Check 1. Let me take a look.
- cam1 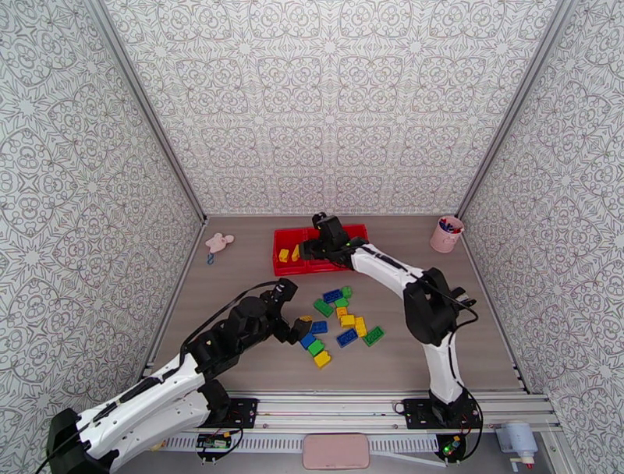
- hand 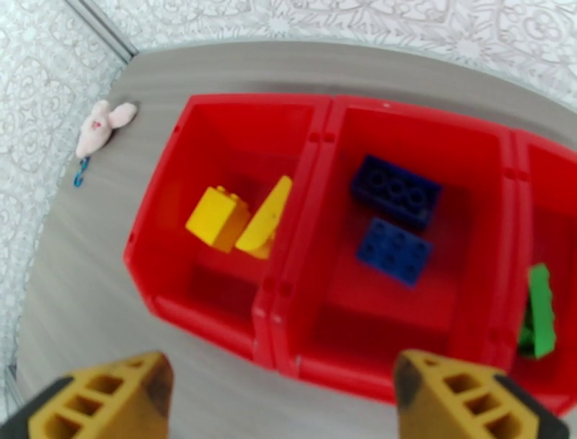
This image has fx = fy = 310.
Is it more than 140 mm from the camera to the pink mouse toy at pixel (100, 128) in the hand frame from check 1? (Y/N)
Y.

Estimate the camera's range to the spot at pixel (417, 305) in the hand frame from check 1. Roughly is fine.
196 mm.

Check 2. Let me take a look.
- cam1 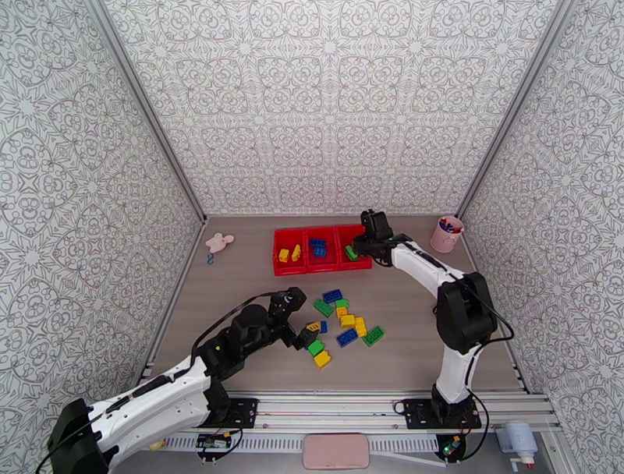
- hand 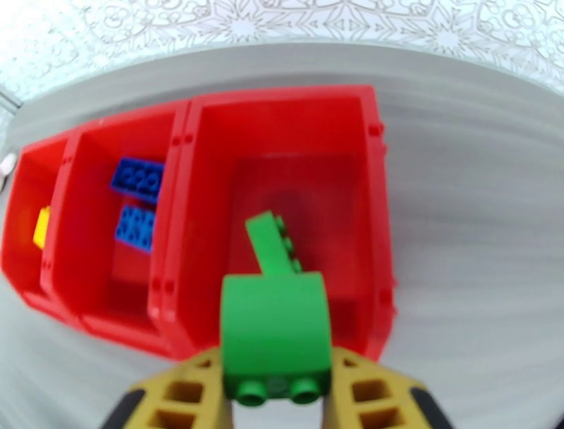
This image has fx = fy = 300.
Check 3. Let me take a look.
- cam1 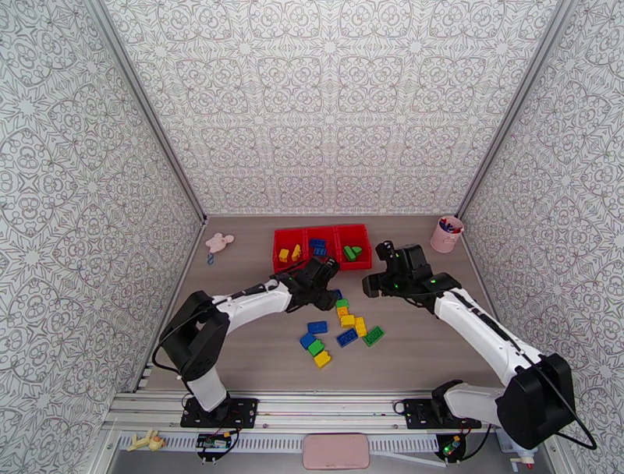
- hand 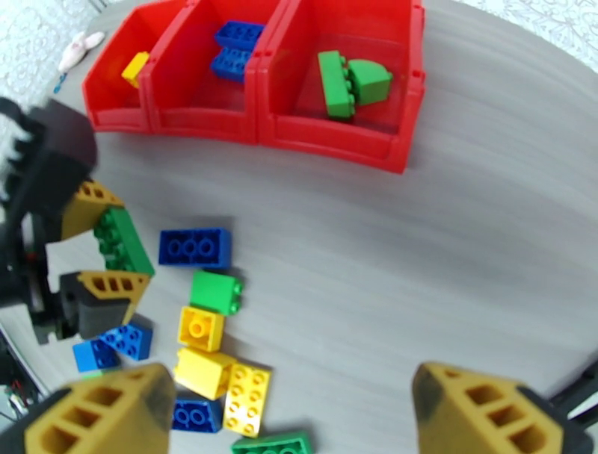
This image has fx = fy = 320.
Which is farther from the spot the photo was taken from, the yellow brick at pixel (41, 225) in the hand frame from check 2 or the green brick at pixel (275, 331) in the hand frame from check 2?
The yellow brick.

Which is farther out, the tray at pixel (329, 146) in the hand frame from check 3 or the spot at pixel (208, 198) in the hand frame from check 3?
The spot at pixel (208, 198) in the hand frame from check 3.

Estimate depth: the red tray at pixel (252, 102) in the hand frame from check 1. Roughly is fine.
201 mm.

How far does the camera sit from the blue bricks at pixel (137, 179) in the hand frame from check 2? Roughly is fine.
242 mm.

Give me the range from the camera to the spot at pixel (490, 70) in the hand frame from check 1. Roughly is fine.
248 mm.

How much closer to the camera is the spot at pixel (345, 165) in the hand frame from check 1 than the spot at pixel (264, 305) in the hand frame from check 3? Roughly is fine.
59 mm.

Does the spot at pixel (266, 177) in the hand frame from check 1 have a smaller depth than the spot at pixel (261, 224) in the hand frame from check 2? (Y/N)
N.

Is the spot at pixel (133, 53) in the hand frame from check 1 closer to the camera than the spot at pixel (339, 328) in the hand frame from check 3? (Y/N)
N.

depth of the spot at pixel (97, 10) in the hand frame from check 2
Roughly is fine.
241 mm.

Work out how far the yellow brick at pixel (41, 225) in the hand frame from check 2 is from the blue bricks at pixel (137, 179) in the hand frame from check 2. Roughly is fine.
142 mm.

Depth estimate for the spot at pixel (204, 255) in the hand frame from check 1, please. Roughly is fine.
261 mm.

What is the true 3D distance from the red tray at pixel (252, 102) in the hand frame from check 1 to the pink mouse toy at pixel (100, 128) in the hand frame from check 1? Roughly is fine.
274 mm.

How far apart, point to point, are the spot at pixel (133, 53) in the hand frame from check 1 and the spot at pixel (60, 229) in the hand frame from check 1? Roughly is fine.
379 mm.

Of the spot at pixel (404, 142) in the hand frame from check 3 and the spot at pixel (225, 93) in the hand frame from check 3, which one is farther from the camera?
The spot at pixel (225, 93) in the hand frame from check 3.

